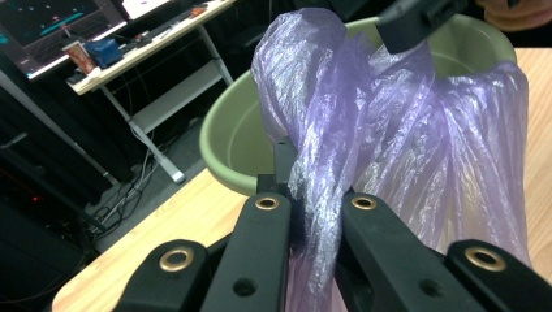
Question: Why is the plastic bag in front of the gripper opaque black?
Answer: It is translucent purple, not black.

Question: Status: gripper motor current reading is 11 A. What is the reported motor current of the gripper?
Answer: The reported gripper motor current is 11 A.

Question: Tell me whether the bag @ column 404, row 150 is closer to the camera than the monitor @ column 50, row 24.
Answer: Yes.

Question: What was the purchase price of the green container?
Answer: The photo cannot show its price.

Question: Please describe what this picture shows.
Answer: A black gripper is at a thin, translucent purple plastic bag draped over a green container on a wooden tabletop, with a desk and screens in the background.

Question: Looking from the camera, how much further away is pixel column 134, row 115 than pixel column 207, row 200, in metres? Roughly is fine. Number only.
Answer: 1.4

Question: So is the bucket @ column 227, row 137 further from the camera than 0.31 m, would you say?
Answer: No.

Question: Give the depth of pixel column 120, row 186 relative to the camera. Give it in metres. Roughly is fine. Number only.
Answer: 2.0

